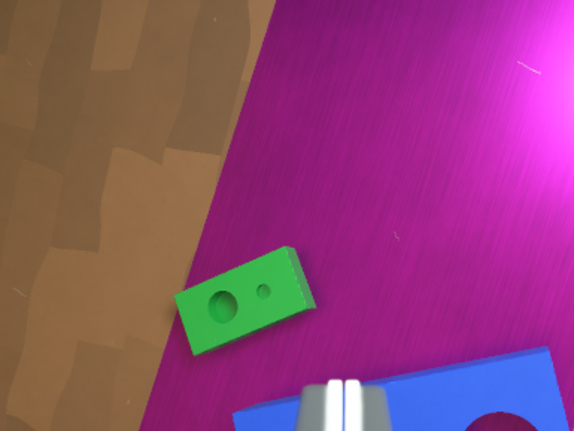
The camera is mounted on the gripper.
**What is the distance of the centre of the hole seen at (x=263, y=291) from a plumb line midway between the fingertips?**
14.9 centimetres

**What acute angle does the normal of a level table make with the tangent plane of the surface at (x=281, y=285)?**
90 deg

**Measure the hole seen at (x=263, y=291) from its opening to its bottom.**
0.5 centimetres

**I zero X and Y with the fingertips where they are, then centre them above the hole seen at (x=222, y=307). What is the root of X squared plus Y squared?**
17.8 centimetres

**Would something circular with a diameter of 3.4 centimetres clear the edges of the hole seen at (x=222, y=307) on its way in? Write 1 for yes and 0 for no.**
0

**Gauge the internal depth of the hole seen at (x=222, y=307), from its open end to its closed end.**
1.3 centimetres

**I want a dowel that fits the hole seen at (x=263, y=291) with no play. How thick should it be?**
1.0 centimetres

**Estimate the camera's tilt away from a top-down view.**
22 deg

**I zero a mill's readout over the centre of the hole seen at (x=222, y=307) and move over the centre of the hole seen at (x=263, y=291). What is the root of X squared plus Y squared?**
3.2 centimetres

